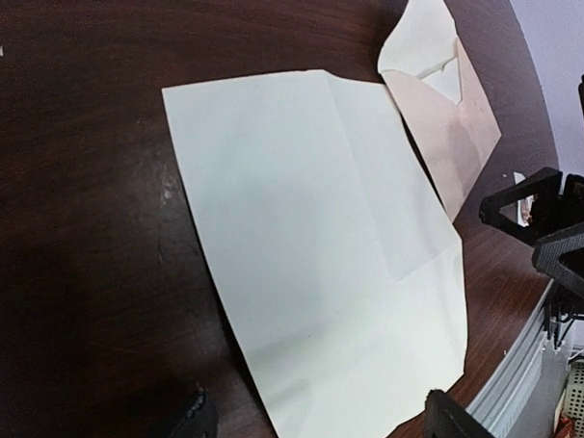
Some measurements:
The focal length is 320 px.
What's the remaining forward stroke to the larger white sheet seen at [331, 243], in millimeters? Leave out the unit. 71
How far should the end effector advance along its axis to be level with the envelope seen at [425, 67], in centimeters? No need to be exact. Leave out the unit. 18
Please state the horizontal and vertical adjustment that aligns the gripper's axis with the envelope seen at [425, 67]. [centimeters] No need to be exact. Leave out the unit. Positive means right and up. (8, 12)
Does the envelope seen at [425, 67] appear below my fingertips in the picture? no
